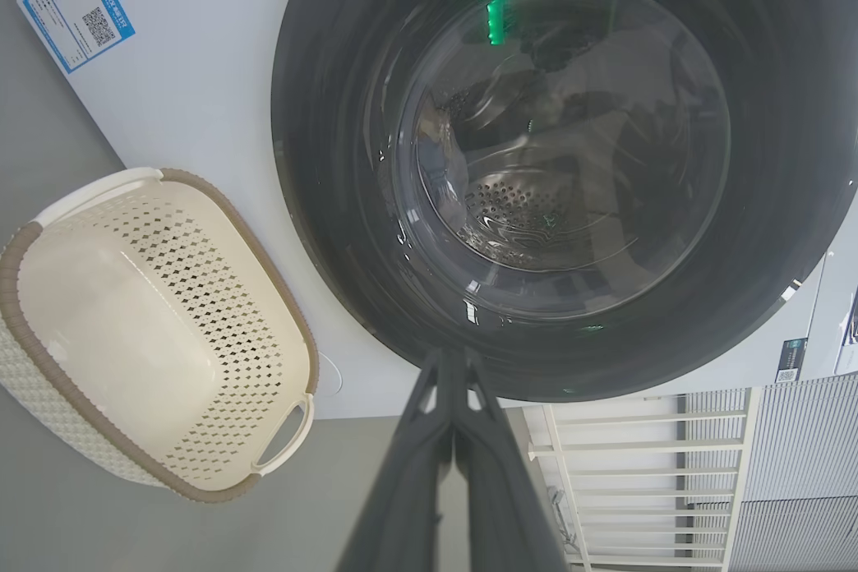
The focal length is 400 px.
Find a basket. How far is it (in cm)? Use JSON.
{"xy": [132, 325], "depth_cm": 42.2}
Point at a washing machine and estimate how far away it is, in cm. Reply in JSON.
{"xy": [629, 194], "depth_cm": 37.0}
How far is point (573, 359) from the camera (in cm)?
40.9
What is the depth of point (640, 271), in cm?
39.3
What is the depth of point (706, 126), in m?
0.315
